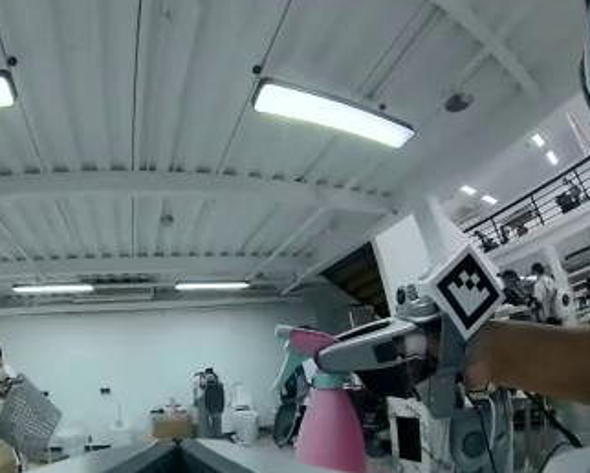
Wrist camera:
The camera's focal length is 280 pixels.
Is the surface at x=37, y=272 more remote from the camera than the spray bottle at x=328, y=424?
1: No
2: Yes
2

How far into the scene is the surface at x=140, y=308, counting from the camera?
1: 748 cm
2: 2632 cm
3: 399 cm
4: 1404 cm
3

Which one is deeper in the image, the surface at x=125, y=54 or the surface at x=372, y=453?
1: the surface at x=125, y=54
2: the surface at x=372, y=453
2

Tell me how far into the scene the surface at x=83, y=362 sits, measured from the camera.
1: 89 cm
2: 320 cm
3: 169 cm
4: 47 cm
2

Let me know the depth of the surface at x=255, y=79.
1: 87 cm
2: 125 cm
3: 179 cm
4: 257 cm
3

